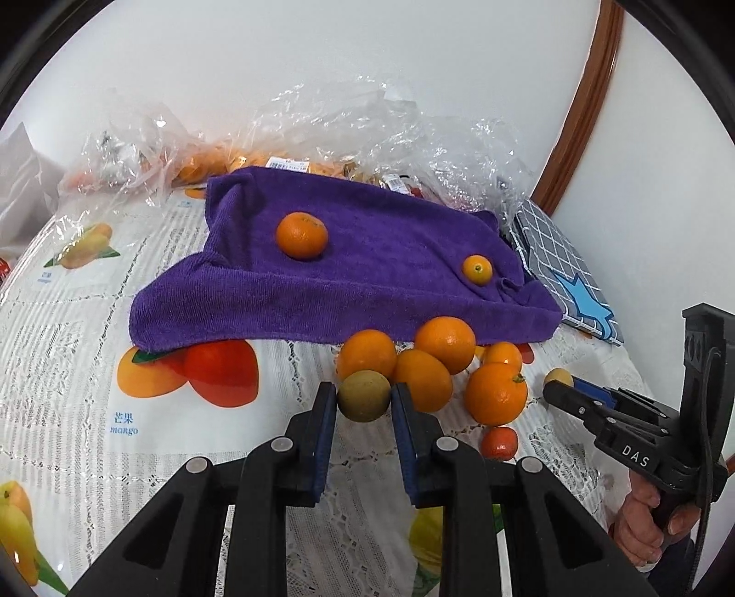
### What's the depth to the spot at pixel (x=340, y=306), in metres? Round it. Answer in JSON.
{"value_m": 0.17}

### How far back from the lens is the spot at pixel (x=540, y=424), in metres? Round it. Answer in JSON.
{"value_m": 0.18}

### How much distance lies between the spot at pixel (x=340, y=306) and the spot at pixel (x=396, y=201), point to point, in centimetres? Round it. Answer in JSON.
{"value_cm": 23}

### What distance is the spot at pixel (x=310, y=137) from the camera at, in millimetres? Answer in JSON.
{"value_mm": 344}

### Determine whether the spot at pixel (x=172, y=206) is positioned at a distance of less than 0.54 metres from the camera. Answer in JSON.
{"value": true}

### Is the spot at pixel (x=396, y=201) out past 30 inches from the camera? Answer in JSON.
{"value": false}

